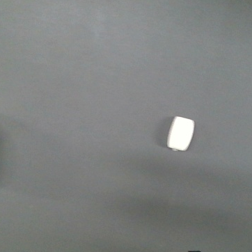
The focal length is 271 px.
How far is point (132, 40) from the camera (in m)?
0.487
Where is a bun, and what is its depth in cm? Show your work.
Location: (180, 133)
Endpoints: (176, 150), (184, 117)
Size in pixels = √((184 - 176)² + (150 - 117)²) = 34 px
Real size ≈ 6.4 cm
Distance from the camera = focal length × real size / size in pixels = 271 × 6.4 / 34 = 51.0 cm
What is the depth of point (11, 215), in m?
0.612
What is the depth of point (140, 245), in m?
0.622
